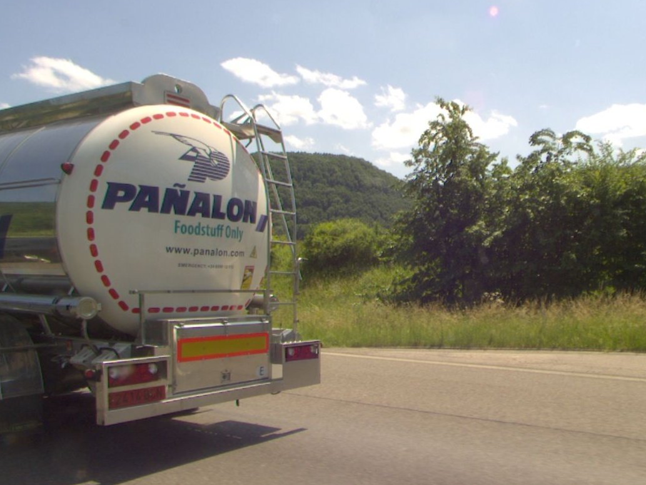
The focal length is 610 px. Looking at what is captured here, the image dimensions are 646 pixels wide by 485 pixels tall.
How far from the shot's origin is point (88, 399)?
8.40 m

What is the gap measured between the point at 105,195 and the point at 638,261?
783 inches

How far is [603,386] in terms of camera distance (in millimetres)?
8729

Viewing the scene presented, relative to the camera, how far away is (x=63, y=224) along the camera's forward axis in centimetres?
554

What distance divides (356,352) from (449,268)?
10125 mm

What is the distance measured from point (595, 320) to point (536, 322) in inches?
63.1

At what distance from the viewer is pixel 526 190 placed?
21.7 metres

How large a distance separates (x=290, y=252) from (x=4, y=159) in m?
2.85

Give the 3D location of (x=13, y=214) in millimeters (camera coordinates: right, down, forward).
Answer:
(-2716, -222, 6103)

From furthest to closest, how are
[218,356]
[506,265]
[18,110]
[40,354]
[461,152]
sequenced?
[461,152] > [506,265] > [18,110] > [40,354] > [218,356]

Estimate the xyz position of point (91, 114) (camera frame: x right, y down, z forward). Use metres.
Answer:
(-2.15, -1.16, 6.41)

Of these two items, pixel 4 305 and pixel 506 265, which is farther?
pixel 506 265

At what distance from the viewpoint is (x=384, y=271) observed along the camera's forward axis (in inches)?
1346

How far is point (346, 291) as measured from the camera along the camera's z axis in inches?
1358

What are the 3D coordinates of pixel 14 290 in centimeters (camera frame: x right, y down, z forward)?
(-278, 44, 622)

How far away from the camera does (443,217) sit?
951 inches

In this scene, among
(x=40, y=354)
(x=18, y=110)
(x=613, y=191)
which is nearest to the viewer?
(x=40, y=354)

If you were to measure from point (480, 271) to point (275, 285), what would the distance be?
52.3 feet

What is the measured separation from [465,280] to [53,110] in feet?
58.4

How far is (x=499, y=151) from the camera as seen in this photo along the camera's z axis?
2314 cm

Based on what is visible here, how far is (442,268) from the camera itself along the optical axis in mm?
23962

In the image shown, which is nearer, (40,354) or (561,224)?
(40,354)

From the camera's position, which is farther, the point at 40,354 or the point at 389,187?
the point at 389,187
